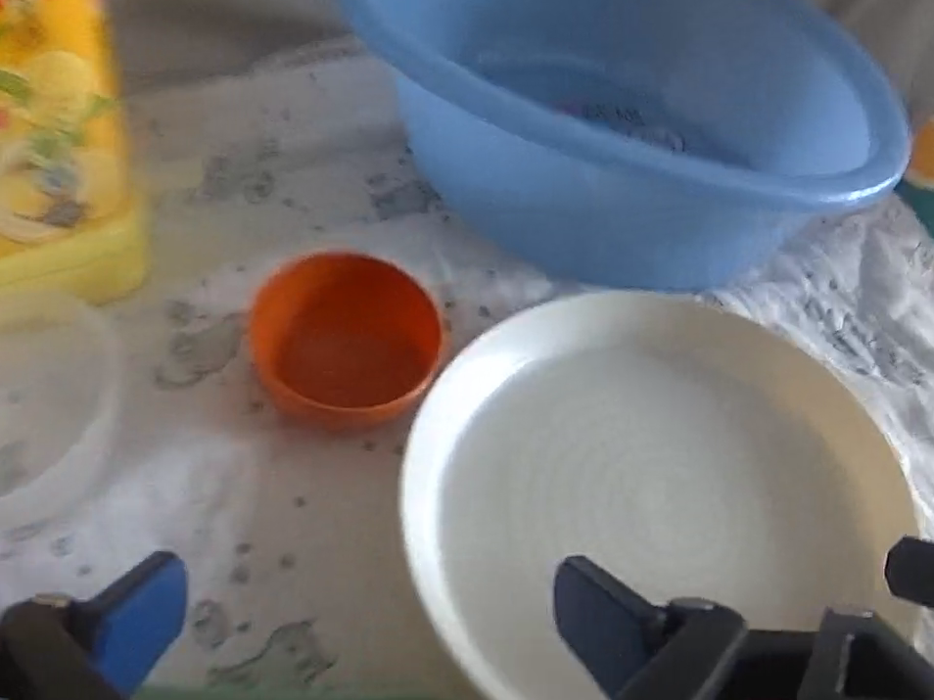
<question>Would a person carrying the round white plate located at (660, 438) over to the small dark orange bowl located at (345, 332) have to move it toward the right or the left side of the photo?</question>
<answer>left</answer>
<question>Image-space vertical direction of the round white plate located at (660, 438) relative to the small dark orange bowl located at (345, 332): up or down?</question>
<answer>down</answer>
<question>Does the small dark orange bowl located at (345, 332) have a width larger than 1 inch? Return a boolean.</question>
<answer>True</answer>
